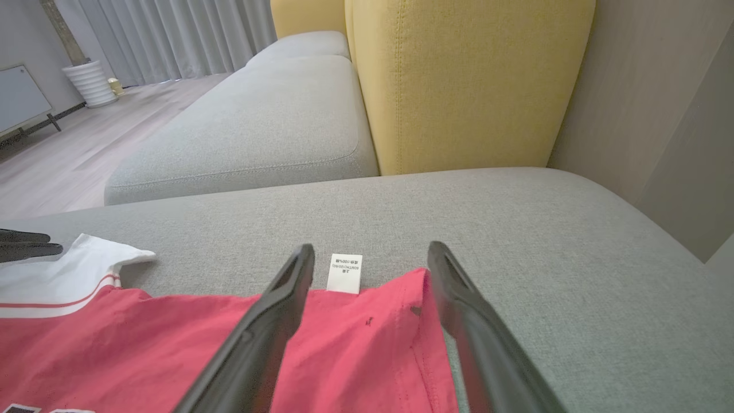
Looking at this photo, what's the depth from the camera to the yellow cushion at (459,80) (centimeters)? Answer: about 40.4cm
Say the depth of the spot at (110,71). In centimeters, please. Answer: about 304.2cm
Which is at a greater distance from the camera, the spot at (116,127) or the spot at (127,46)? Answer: the spot at (127,46)
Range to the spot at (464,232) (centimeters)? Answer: about 28.2cm
